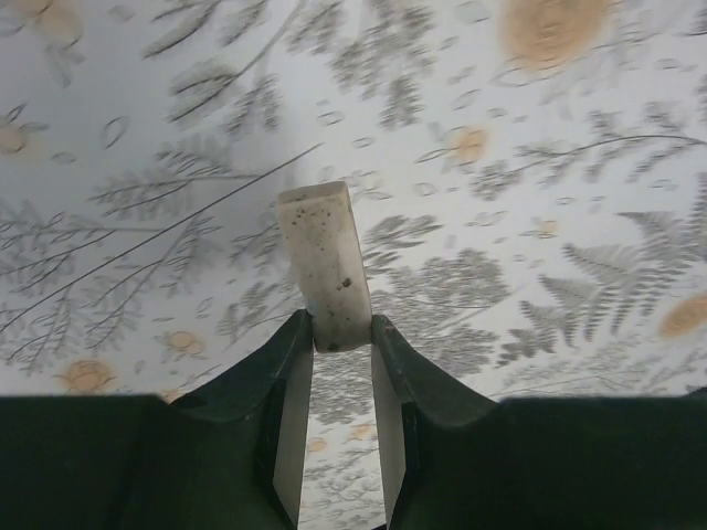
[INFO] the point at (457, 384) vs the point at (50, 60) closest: The point at (457, 384)
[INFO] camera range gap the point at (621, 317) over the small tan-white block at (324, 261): 13.6 cm
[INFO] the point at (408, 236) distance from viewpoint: 18.6 cm
